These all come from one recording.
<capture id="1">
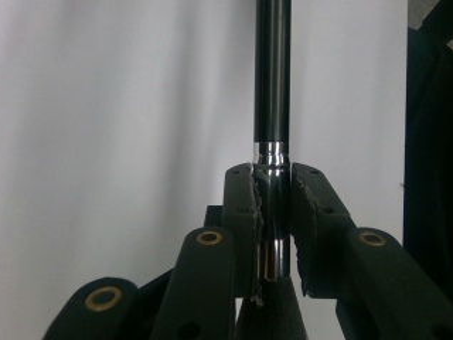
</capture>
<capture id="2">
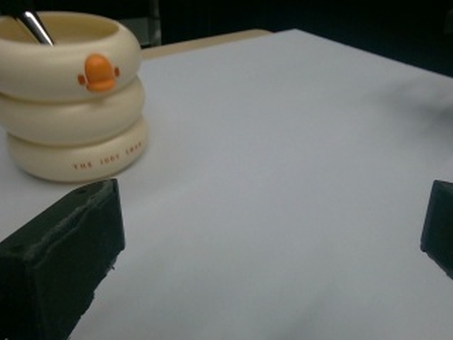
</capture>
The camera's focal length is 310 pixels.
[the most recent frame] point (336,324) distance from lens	16.8 cm
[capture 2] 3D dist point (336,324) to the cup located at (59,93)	21.0 cm
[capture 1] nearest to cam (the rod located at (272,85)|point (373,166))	the rod located at (272,85)
